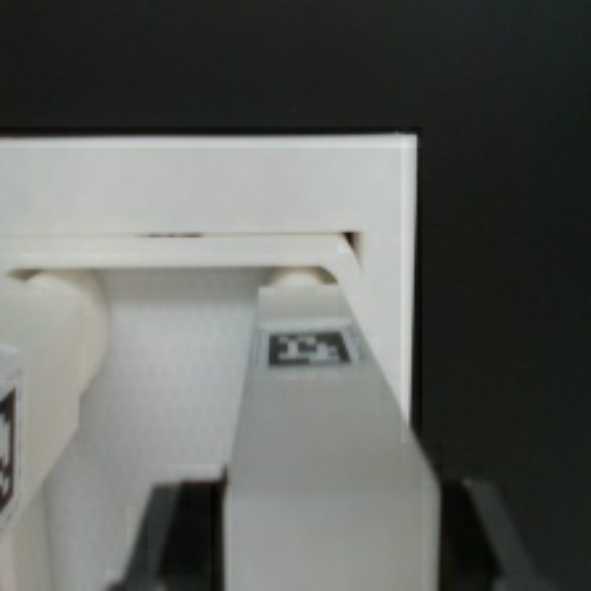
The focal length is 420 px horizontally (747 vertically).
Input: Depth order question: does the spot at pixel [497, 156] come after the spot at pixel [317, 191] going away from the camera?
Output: Yes.
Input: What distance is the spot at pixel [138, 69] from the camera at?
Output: 18cm.
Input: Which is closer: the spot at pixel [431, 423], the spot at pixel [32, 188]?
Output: The spot at pixel [32, 188].
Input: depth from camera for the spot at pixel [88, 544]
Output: 21cm.
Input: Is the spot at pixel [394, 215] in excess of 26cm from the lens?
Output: No.
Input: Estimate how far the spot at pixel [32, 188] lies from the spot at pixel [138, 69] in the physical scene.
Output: 5cm.
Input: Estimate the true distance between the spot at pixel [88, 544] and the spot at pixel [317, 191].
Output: 15cm.
